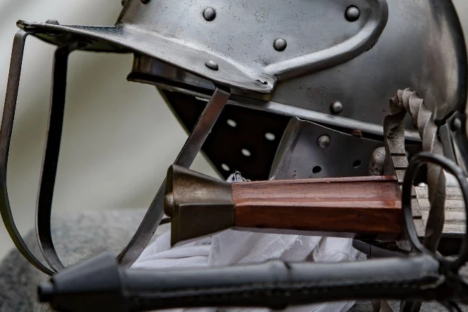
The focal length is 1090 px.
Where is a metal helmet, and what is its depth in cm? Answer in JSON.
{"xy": [271, 49], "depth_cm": 79.5}
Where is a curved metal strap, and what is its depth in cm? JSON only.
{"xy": [4, 150], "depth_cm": 77.7}
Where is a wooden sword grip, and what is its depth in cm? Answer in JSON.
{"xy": [321, 205], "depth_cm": 70.2}
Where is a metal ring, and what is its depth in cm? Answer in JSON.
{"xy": [466, 198], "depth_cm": 59.9}
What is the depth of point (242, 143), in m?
0.866
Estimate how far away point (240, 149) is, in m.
0.872
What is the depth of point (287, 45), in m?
0.795
